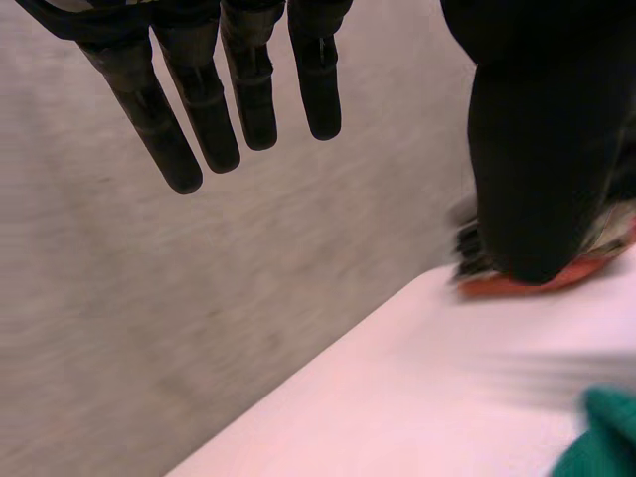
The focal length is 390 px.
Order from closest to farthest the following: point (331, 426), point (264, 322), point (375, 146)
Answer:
point (331, 426) → point (264, 322) → point (375, 146)

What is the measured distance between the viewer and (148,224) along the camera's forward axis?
61.1cm

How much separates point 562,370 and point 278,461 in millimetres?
324

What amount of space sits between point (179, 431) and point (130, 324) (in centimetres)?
17.6

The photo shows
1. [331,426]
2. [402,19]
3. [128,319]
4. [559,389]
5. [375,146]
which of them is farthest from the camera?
[402,19]

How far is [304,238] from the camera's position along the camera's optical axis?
78.1 cm

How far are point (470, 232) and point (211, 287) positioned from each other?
0.422 metres

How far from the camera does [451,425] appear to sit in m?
0.376

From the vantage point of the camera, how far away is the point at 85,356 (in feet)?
1.731

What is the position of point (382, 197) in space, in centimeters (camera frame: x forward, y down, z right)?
(93.7, -10.7, 15.1)

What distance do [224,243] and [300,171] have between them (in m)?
0.236

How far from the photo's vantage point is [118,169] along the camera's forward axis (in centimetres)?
60.0

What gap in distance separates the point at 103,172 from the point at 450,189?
0.879 metres

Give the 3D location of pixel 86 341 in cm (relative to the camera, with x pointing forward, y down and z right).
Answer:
(53.2, 13.7, -31.9)

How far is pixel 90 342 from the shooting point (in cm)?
53.4

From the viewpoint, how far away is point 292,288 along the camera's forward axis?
29.21 inches

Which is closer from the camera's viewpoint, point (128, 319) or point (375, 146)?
point (128, 319)

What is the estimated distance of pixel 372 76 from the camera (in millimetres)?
1009

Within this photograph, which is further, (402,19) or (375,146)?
(402,19)

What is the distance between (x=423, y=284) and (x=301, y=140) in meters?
0.410

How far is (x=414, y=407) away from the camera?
17.01 inches

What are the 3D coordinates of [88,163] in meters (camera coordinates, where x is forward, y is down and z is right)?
(0.577, -0.117, -0.343)

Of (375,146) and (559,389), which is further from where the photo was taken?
(375,146)
